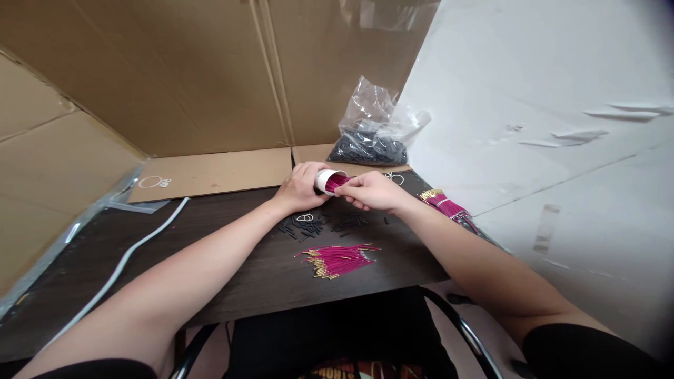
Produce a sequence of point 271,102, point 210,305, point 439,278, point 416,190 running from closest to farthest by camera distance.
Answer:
point 210,305 → point 439,278 → point 271,102 → point 416,190

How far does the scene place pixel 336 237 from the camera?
333 millimetres

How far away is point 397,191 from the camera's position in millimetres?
264

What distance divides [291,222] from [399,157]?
354 millimetres

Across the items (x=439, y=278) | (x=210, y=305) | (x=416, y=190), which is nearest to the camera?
(x=210, y=305)

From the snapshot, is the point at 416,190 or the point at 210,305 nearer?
the point at 210,305

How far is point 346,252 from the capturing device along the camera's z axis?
300mm

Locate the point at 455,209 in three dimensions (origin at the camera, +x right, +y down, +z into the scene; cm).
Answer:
(26.2, 5.2, 35.2)

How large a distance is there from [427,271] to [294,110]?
54.2 cm

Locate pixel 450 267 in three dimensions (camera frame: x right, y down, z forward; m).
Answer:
(0.183, 0.153, 0.255)

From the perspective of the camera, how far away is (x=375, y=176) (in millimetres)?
288

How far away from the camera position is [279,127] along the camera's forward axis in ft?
1.513

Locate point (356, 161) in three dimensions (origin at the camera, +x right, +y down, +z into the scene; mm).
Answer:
(70, -105, 458)

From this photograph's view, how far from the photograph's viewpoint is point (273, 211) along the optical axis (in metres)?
0.314

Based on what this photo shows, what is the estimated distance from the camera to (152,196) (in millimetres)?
387

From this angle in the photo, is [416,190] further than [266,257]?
Yes

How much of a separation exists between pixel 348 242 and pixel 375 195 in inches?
5.70

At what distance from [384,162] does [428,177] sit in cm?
12.8

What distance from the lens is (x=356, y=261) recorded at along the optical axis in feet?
0.961

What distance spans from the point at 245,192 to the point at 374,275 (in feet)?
1.161

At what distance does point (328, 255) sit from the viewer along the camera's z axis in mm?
296

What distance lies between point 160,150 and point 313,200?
0.467 meters
